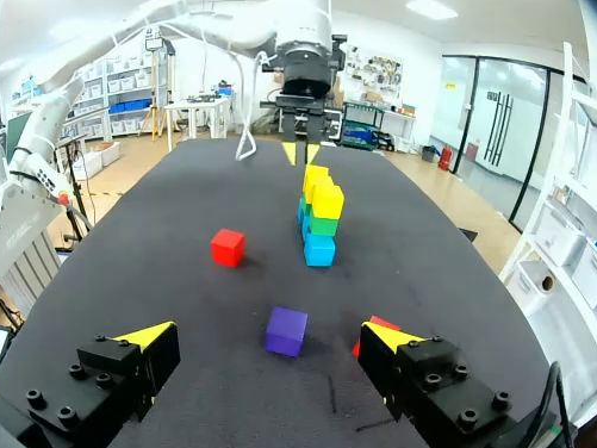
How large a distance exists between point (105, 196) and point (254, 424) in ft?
9.10

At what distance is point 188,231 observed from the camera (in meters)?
0.33

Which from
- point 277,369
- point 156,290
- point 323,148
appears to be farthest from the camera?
point 323,148

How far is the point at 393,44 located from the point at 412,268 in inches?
196.38

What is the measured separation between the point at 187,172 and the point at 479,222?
308.6 cm

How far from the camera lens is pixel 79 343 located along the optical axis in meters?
0.15

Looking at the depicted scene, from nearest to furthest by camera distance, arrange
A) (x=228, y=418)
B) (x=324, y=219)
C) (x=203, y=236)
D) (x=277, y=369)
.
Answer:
(x=228, y=418) → (x=277, y=369) → (x=324, y=219) → (x=203, y=236)

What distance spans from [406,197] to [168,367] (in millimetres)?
550

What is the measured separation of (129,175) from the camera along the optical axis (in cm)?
248.3

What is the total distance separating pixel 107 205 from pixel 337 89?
3325mm

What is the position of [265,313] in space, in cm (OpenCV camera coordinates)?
(-3.2, 8.7, 23.2)

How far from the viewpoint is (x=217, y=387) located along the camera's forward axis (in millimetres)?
160

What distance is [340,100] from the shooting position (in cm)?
350.5

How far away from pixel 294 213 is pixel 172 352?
1.072ft

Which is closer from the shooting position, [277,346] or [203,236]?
[277,346]

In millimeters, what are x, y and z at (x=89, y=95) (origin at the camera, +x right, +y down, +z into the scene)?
(-4218, -2794, 3362)

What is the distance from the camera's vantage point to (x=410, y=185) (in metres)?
0.61

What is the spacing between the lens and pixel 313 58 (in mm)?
317

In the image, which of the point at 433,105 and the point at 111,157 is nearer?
the point at 111,157

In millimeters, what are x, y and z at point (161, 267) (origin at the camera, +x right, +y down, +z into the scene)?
(-161, 50, 263)

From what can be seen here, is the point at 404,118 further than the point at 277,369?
Yes

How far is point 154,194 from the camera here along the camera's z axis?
414 mm

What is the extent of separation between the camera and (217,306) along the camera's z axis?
0.756ft
